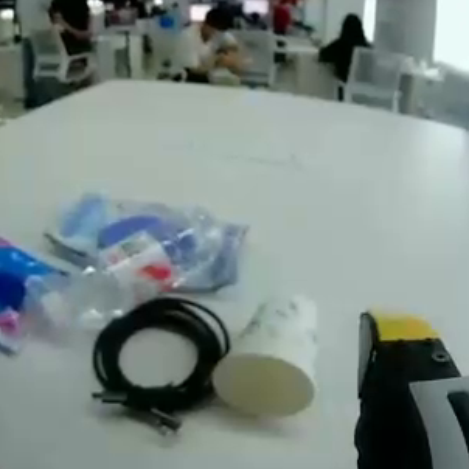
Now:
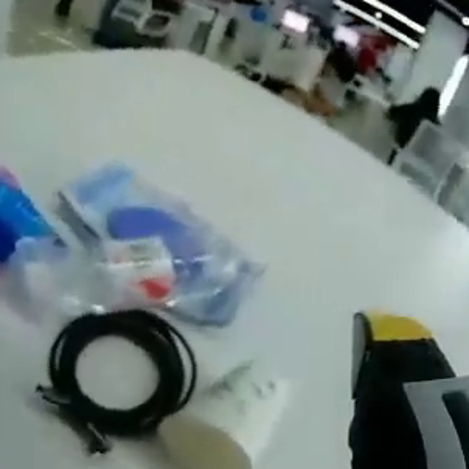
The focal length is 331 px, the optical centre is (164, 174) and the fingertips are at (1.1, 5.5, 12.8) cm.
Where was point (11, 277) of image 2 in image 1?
[33, 317]
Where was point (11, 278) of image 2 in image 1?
[33, 318]
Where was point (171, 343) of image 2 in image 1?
[192, 315]
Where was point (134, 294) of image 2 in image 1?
[141, 285]
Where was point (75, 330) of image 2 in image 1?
[106, 338]
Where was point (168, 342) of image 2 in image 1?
[189, 315]
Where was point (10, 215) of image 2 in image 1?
[10, 267]
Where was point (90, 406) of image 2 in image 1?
[146, 392]
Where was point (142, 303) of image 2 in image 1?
[152, 292]
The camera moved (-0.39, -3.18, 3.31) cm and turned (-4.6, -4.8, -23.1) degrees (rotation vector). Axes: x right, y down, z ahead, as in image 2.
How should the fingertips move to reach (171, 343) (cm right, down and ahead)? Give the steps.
Match in image 1: (192, 315)
Lens distortion: too large to triangulate
Depth by eye ≈ 24.5 cm
Right of the camera ≈ 0.5 cm
Down from the camera ≈ 13.9 cm
Offset = (right, down, depth) - fingertips = (0.5, 13.9, 24.5) - (1.1, 5.5, 12.8) = (-0.6, 8.4, 11.7) cm
Between the fingers? no
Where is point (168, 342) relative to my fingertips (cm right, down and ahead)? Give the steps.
Match in image 1: (189, 315)
Lens distortion: too large to triangulate
Depth by eye ≈ 24.5 cm
Right of the camera ≈ 0.3 cm
Down from the camera ≈ 13.7 cm
Offset = (right, down, depth) - fingertips = (0.3, 13.7, 24.5) - (1.1, 5.5, 12.8) = (-0.8, 8.2, 11.7) cm
Between the fingers? no
